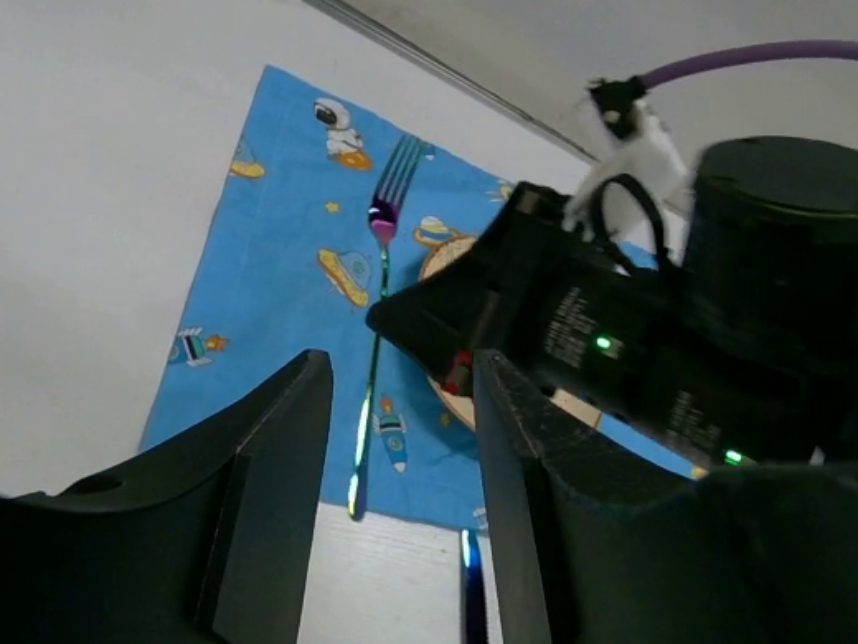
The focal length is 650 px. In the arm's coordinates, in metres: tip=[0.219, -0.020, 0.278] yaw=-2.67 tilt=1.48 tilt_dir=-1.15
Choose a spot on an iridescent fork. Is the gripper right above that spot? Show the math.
Iridescent fork: at (383, 240)
Going straight down, the gripper lands at: (165, 560)
Error right in the picture: about 0.120 m
Error up in the picture: about 0.262 m
Picture right, in the arm's axes = (cos(yaw), sin(yaw)) = (cos(-2.67), sin(-2.67)) = (-0.891, -0.454)
Picture up, in the arm's axes = (-sin(yaw), cos(yaw)) = (0.454, -0.891)
Move = error right * picture right + error up * picture up = 0.120 * (-0.891, -0.454) + 0.262 * (0.454, -0.891) = (0.012, -0.288) m
Target = tip + move = (0.219, -0.020) + (0.012, -0.288) = (0.231, -0.308) m
Distance to move = sqrt(0.012^2 + (-0.288)^2) = 0.288 m
Lined up (within 0.02 m)? 0.288 >= 0.02, so no
